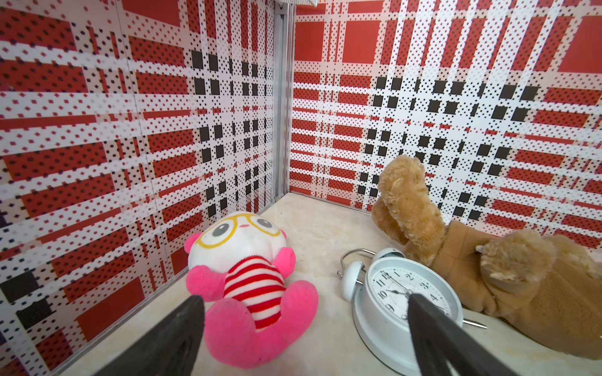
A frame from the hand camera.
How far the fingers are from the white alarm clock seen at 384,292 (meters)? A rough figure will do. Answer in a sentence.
The distance separating the white alarm clock seen at 384,292 from the fingertips is 0.19 m.

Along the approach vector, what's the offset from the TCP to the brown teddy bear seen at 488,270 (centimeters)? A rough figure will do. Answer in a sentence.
Depth-wise, along the approach, the brown teddy bear seen at 488,270 lies in front of the fingers by 10 cm.

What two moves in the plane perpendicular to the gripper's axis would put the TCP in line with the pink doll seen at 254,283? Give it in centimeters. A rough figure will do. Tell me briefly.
Move 5 cm left and 9 cm down.

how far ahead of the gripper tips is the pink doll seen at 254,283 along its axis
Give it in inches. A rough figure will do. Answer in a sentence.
In the gripper's forward direction, the gap from the tips to the pink doll seen at 254,283 measures 3 in.

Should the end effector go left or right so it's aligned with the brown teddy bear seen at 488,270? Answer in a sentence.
The lateral correction needed for the brown teddy bear seen at 488,270 is to the right.

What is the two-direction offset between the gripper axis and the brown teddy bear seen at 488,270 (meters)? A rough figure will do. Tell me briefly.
Go 0.19 m right and 0.08 m down.

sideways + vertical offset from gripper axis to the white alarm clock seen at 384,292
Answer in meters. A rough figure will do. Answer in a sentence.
It's 0.09 m right and 0.13 m down in the gripper's frame.

